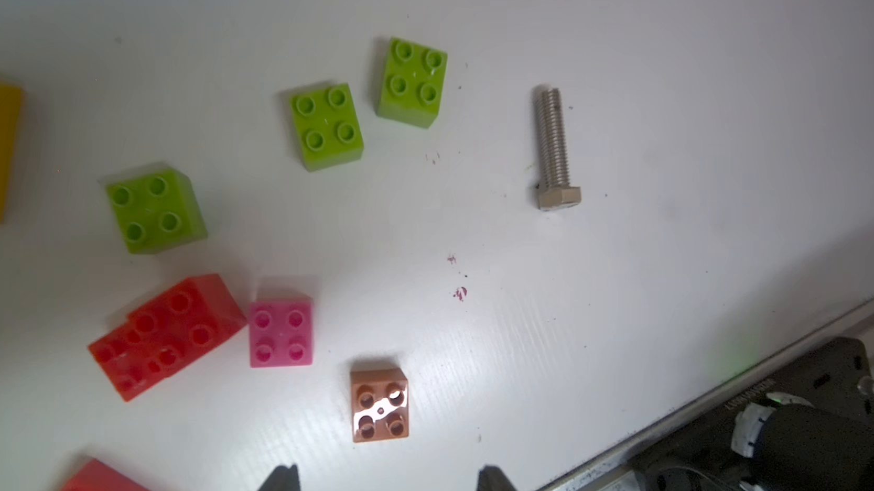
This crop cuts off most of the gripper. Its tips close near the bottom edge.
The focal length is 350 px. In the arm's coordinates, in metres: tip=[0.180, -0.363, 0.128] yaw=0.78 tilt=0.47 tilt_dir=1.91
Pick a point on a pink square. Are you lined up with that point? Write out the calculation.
Pink square: at (282, 334)
Where the gripper would land: (348, 371)
Gap right in the image ≈ -0.035 m
Gap up in the image ≈ 0.023 m
Image right, in the arm's axes = (cos(yaw), sin(yaw)) = (cos(0.78), sin(0.78)) = (0.711, 0.703)
Image up, in the arm's axes = (-sin(yaw), cos(yaw)) = (-0.703, 0.711)
Move = gap right · image right + gap up · image up = -0.035 · (0.711, 0.703) + 0.023 · (-0.703, 0.711) = (-0.041, -0.008) m
Target = tip + move = (0.180, -0.363) + (-0.041, -0.008) = (0.139, -0.371) m
Distance to move = √((-0.041)² + (-0.008)²) = 0.042 m
Lined up (within 0.02 m)? 0.042 ≥ 0.02, so no
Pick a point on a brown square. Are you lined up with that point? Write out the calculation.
Brown square: at (378, 405)
Where the gripper would land: (348, 371)
Gap right in the image ≈ 0.015 m
Gap up in the image ≈ -0.015 m
Image right, in the arm's axes = (cos(yaw), sin(yaw)) = (cos(0.78), sin(0.78)) = (0.711, 0.703)
Image up, in the arm's axes = (-sin(yaw), cos(yaw)) = (-0.703, 0.711)
Move = gap right · image right + gap up · image up = 0.015 · (0.711, 0.703) + (-0.015) · (-0.703, 0.711) = (0.021, 0.000) m
Target = tip + move = (0.180, -0.363) + (0.021, 0.000) = (0.201, -0.363) m
Distance to move = √(0.021² + 0.000²) = 0.021 m
Lined up (within 0.02 m)? 0.021 ≥ 0.02, so no
